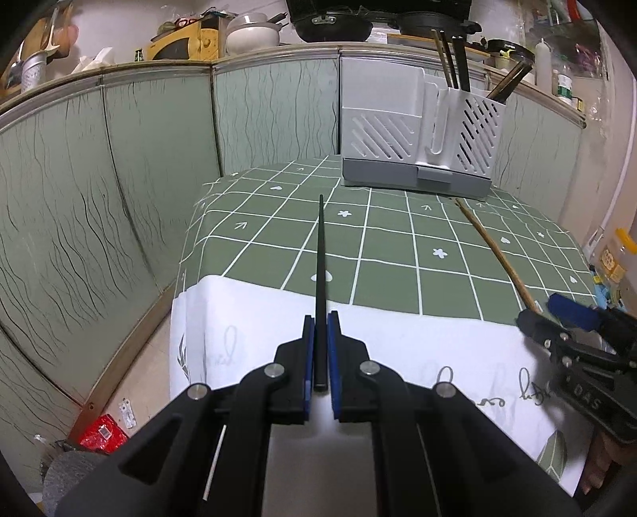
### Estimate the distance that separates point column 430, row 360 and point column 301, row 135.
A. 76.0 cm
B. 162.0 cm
A

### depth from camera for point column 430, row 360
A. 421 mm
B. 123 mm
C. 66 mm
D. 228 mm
B

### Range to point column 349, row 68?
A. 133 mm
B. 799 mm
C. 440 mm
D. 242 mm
D

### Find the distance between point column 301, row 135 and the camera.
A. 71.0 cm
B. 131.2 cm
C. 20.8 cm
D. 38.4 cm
A

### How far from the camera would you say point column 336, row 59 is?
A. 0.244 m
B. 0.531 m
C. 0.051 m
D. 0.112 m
B

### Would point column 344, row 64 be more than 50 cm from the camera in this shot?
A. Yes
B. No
B

